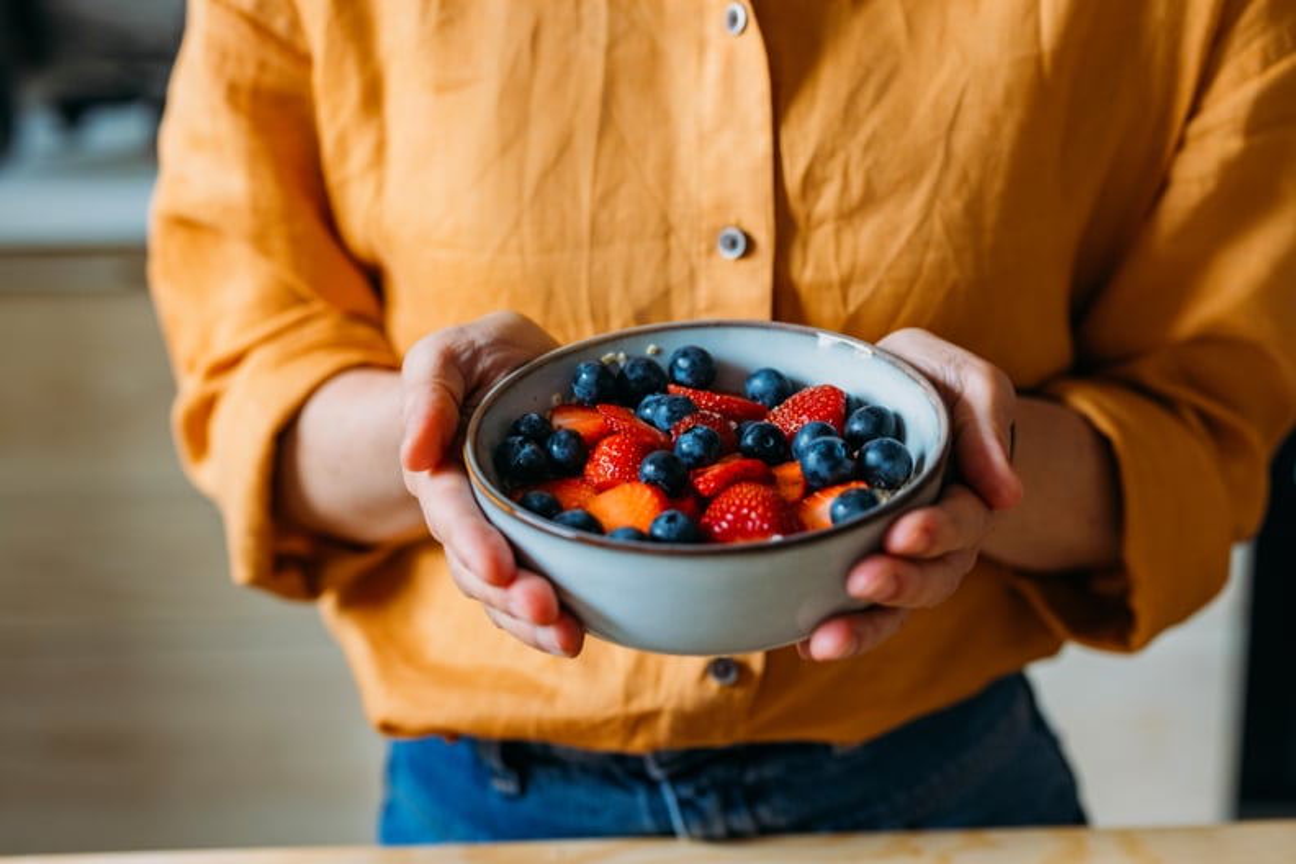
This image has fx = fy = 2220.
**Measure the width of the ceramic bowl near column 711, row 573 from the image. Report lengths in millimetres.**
about 139 mm

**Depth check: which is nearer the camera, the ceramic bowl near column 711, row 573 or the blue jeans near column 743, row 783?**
the ceramic bowl

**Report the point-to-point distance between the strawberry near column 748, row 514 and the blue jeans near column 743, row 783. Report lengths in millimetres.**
about 228 mm

